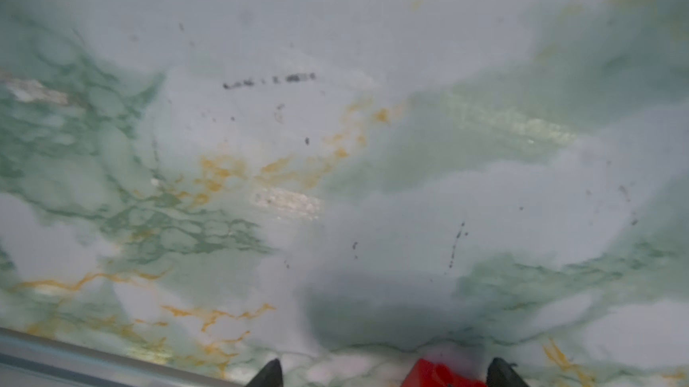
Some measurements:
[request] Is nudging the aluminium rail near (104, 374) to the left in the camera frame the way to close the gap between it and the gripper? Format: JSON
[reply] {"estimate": "no"}
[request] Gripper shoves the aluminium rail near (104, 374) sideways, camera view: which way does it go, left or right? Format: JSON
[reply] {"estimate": "left"}
